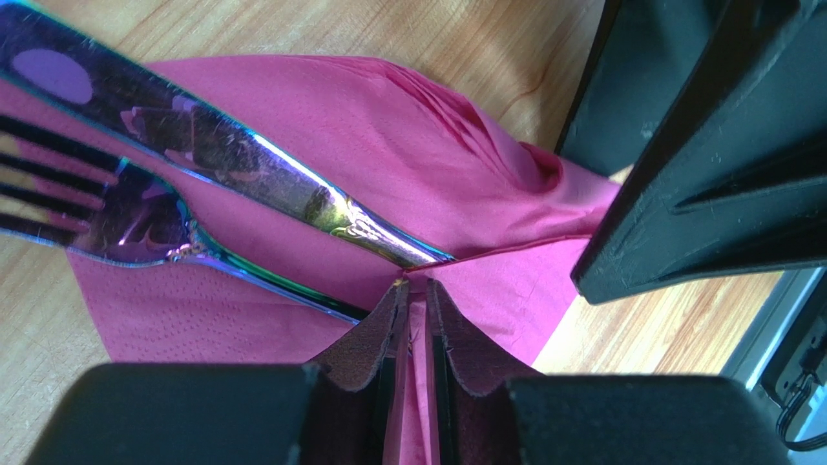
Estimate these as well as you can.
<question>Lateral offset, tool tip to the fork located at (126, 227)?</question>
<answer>7.6 centimetres left.</answer>
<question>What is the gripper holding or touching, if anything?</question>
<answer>The pink cloth.</answer>
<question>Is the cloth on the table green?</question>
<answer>No, it's pink.</answer>
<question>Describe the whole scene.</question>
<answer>A pink cloth lies on a light wood-grain surface, with a shiny, iridescent fork and another flat metal utensil tucked into it. Dark gripper parts reach in from the bottom, and more large black parts fill the right side. A bit of grey equipment with a black cable shows in the lower right corner.</answer>
